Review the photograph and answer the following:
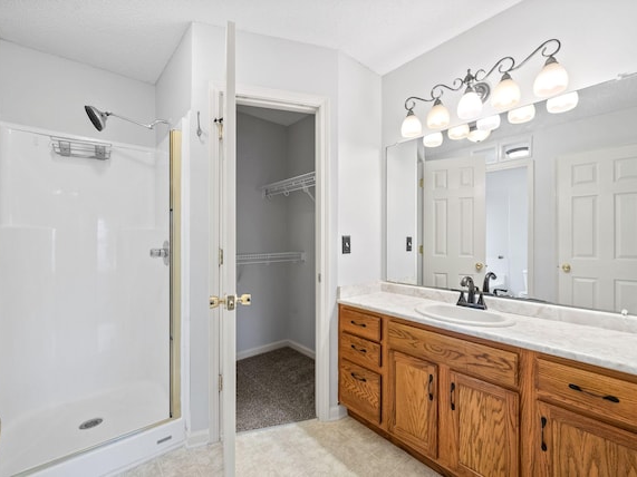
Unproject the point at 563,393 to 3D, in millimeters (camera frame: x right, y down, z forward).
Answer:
(938, 593, 1121)

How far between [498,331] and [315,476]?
3.94ft

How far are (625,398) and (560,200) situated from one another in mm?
957

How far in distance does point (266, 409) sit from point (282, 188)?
1.99m

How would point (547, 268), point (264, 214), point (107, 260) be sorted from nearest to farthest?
point (547, 268) → point (107, 260) → point (264, 214)

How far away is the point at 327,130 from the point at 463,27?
1076 mm

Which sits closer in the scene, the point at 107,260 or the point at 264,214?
the point at 107,260

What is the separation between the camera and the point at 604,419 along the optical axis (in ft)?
3.38

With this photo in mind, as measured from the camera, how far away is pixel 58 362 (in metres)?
1.80

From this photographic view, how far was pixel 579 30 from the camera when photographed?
148cm

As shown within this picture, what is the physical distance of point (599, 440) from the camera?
3.41 feet

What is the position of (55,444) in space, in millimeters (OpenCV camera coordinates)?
(-1314, 1031, 1605)

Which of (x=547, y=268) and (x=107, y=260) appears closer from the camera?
(x=547, y=268)

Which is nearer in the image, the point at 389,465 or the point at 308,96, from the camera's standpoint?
the point at 389,465

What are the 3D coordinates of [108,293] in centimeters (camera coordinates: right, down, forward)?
(-126, 33, 192)

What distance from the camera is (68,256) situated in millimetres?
1810

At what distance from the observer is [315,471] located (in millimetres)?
1644

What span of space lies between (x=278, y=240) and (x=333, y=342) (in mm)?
1606

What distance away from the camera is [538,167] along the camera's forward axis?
1.63m

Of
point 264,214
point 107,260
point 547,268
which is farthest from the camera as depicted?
point 264,214

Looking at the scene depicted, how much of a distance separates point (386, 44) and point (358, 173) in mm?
898

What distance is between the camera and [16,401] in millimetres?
1645

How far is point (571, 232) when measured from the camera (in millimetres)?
1504
